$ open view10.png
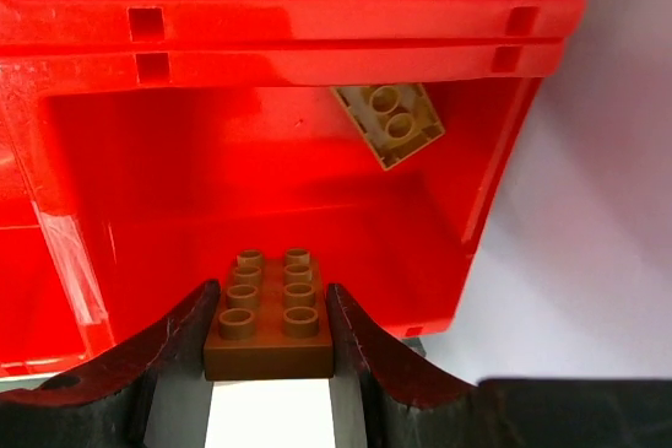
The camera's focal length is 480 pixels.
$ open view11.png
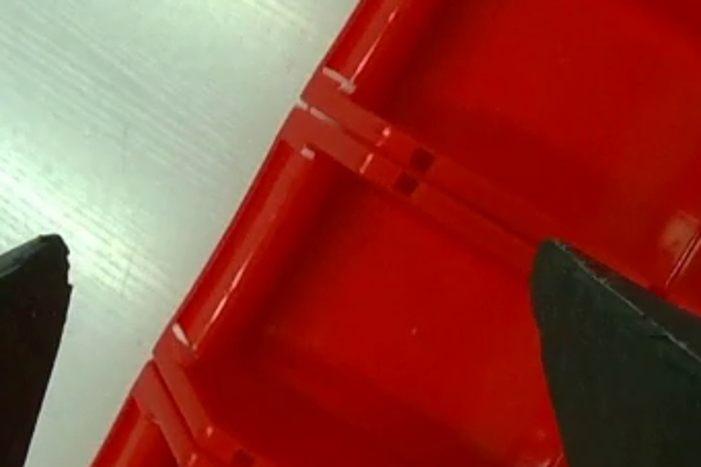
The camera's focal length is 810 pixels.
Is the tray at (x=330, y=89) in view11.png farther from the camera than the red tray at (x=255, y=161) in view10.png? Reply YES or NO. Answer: YES.
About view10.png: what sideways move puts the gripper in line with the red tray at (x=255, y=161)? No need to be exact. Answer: Left by 1 centimeter.
